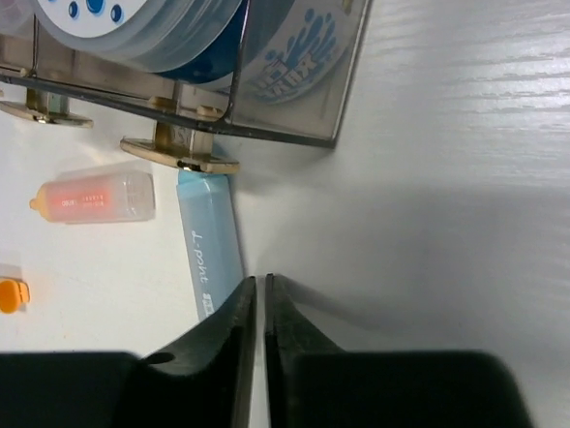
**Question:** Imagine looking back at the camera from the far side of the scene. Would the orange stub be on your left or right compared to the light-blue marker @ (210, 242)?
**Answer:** right

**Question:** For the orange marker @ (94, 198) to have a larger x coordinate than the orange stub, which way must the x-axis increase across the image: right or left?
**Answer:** right

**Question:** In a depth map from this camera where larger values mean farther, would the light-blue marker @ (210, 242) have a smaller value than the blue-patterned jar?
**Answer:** no

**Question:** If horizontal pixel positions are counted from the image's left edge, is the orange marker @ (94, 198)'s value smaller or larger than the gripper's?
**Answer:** smaller

